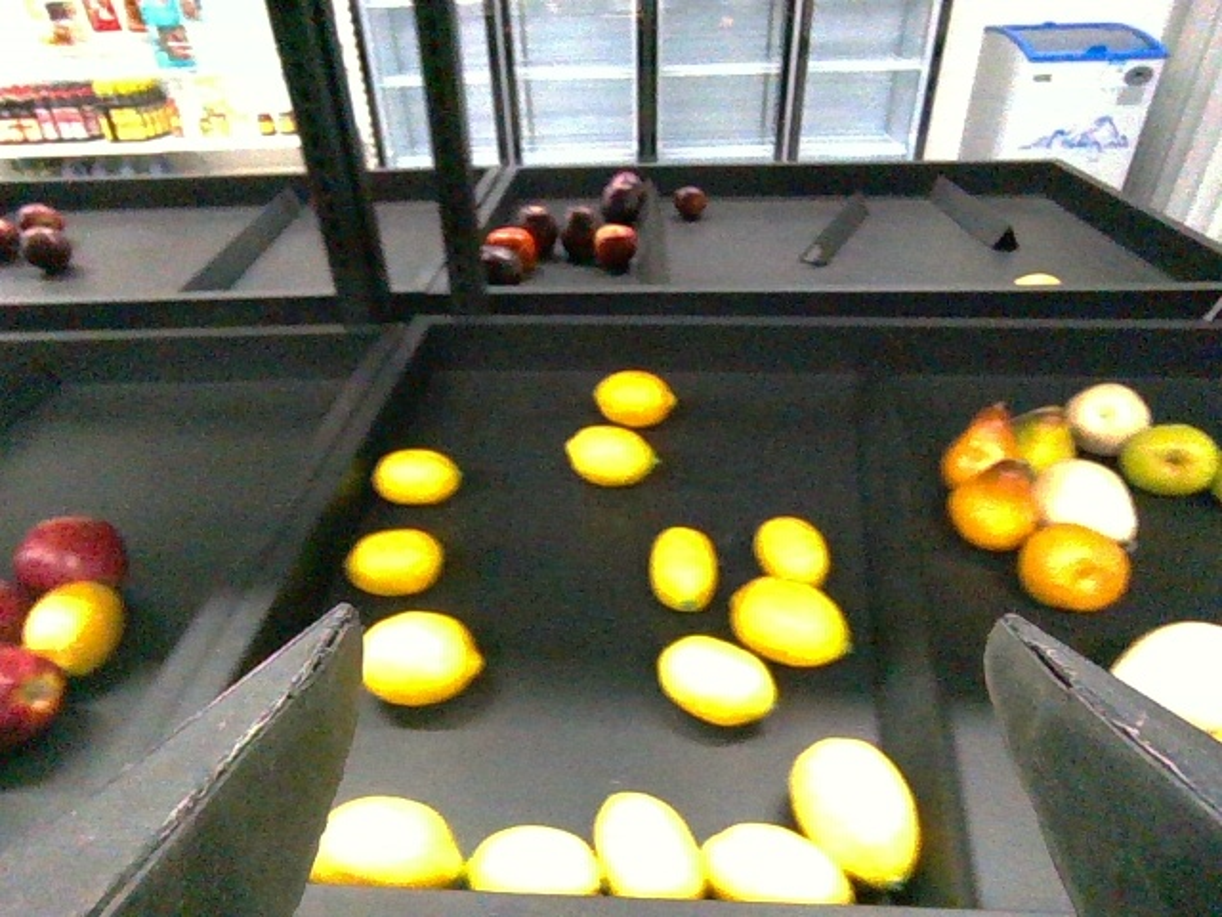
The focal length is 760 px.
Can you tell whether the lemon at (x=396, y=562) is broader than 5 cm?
yes

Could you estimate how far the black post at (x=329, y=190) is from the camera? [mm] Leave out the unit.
866

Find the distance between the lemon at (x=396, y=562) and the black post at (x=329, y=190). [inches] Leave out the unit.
18.4

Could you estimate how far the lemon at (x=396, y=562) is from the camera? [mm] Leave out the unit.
670

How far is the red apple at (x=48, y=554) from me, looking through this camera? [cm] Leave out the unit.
65.5

